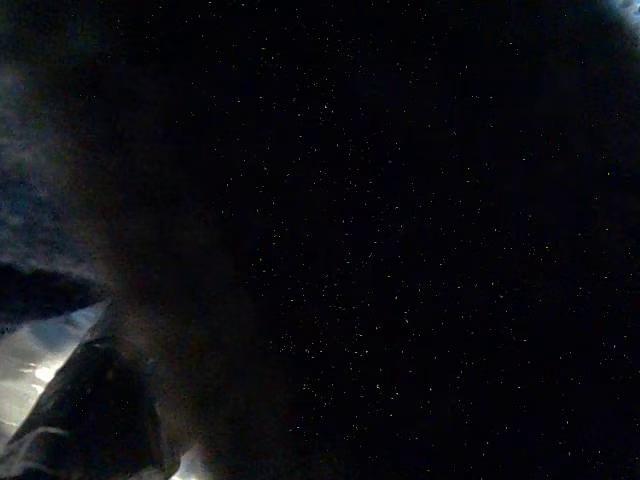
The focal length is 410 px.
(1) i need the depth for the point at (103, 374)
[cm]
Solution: 6.5 centimetres.
